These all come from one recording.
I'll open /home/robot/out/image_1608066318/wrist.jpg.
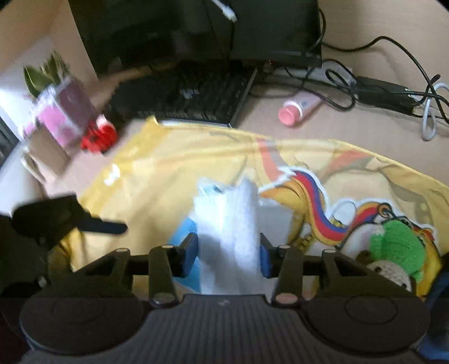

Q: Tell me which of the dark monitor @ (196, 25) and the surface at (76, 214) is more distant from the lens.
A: The dark monitor @ (196, 25)
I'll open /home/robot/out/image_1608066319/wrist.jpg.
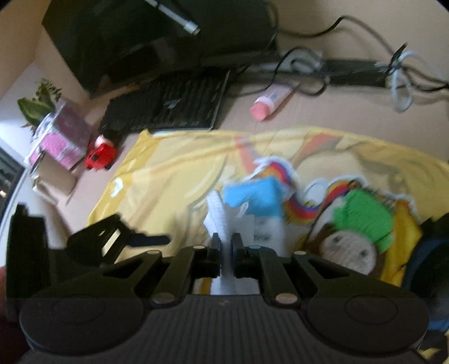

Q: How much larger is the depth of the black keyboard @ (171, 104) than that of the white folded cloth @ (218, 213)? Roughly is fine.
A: 24 centimeters
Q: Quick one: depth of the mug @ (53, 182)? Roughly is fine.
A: 42 centimeters
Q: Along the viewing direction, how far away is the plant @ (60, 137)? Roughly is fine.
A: 45 centimeters
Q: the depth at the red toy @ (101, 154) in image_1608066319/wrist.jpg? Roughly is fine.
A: 41 centimeters
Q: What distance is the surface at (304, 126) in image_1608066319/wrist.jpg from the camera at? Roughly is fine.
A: 27 centimeters
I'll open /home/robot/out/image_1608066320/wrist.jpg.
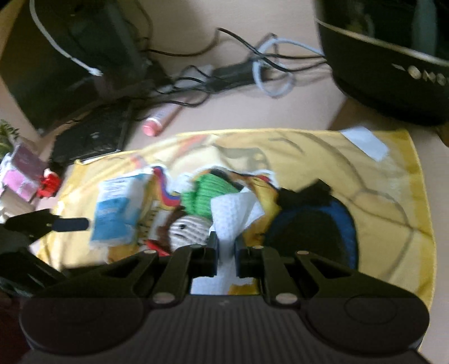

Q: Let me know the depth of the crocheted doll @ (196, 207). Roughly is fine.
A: 23 centimeters
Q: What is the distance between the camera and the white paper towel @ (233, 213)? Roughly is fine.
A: 13 centimeters
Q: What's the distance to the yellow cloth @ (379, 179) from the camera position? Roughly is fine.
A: 20 centimeters
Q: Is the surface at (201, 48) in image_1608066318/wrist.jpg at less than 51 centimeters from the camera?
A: Yes
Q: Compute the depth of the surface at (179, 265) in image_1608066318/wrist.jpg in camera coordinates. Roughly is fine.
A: 10 centimeters
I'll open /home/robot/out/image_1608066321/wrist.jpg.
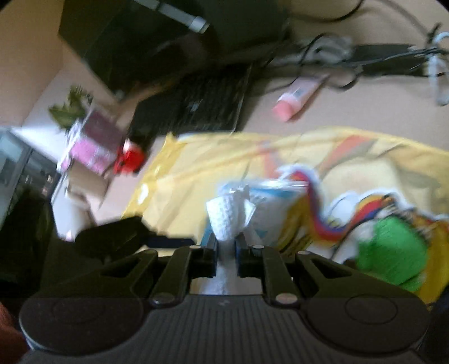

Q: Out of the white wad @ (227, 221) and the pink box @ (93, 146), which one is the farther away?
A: The pink box
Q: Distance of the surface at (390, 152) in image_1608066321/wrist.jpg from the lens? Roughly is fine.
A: 17 centimeters
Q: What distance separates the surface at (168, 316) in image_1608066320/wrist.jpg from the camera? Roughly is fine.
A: 5 centimeters
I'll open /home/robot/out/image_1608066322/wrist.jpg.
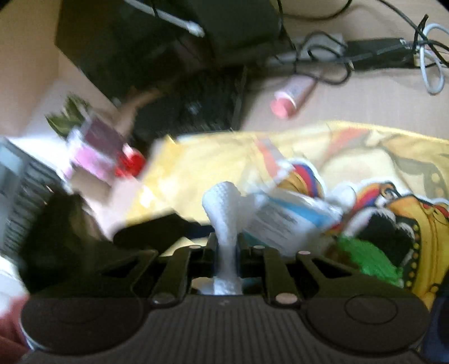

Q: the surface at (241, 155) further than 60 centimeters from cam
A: No
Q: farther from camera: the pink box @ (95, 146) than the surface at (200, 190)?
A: Yes
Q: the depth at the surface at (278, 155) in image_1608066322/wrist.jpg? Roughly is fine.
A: 26 centimeters
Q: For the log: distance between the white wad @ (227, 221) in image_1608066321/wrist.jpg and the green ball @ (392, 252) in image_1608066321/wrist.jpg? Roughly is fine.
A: 13 centimeters
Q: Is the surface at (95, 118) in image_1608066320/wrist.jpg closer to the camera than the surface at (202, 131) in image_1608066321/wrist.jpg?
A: No
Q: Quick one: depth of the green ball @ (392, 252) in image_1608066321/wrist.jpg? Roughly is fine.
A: 11 centimeters
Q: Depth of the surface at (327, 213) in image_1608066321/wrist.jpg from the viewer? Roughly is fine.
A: 19 centimeters
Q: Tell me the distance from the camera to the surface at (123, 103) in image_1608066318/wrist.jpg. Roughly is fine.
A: 43 centimeters
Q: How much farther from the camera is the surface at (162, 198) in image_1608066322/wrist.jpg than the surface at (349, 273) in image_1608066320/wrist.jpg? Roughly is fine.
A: 30 centimeters
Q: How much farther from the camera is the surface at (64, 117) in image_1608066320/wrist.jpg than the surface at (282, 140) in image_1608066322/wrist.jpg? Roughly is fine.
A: 20 centimeters
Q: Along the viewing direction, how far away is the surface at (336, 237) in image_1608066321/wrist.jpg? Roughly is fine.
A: 18 centimeters
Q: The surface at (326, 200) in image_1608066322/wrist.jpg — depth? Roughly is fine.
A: 20 centimeters
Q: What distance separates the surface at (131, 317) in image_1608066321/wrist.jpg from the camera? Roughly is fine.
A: 4 centimeters
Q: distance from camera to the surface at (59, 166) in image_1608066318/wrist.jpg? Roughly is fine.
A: 41 centimeters
